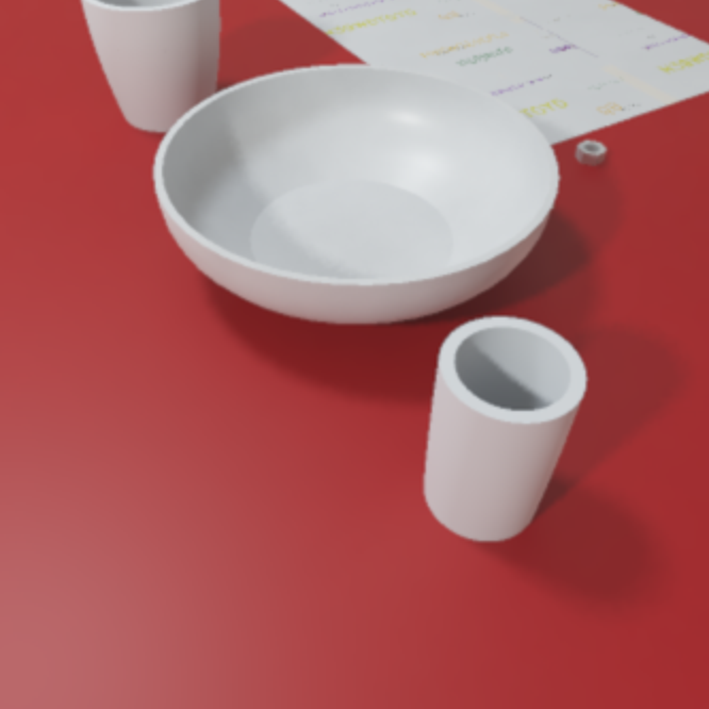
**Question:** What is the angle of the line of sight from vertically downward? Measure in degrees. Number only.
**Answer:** 44

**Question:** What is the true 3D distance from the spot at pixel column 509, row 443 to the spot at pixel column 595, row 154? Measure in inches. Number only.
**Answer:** 10

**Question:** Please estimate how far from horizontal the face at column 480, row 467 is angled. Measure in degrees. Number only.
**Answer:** 89

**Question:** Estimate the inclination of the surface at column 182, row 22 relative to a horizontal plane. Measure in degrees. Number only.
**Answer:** 88

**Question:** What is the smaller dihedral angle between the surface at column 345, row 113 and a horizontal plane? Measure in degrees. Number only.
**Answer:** 57

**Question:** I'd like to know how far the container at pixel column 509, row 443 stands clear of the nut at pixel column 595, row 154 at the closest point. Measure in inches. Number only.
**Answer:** 8

